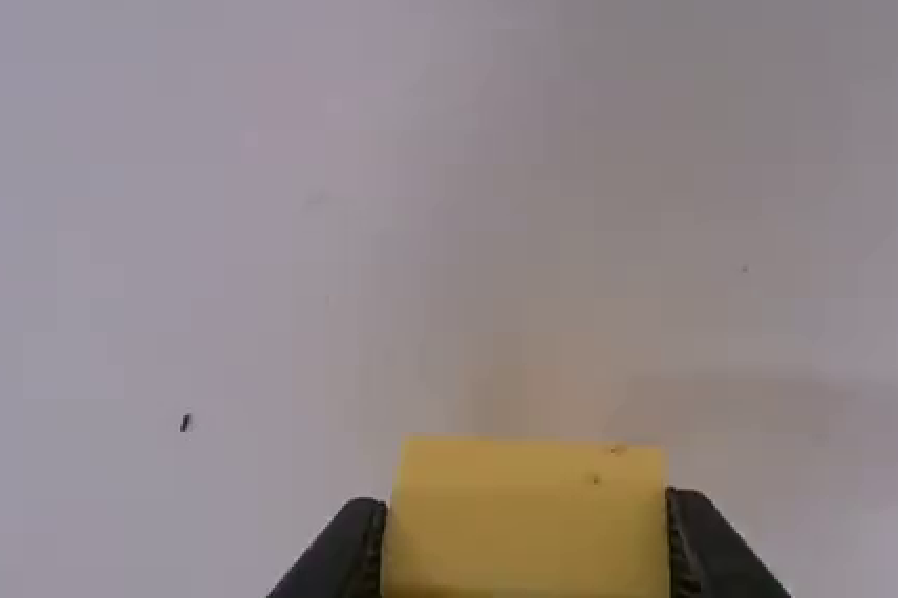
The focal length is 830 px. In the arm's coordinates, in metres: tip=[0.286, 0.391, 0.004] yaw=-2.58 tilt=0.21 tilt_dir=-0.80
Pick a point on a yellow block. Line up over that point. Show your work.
Yellow block: at (523, 550)
Where the gripper would land: (535, 542)
Error right in the picture ≈ -0.001 m
Error up in the picture ≈ 0.003 m
Picture right, in the arm's axes = (cos(yaw), sin(yaw)) = (cos(-2.58), sin(-2.58)) = (-0.846, -0.533)
Picture up, in the arm's axes = (-sin(yaw), cos(yaw)) = (0.533, -0.846)
Move = error right · picture right + error up · picture up = -0.001 · (-0.846, -0.533) + 0.003 · (0.533, -0.846) = (0.002, -0.002) m
Target = tip + move = (0.286, 0.391) + (0.002, -0.002) = (0.288, 0.389) m
Length of the move = √(0.002² + (-0.002)²) = 0.003 m
Lined up before moving (within 0.02 m)? 0.003 < 0.02, so yes
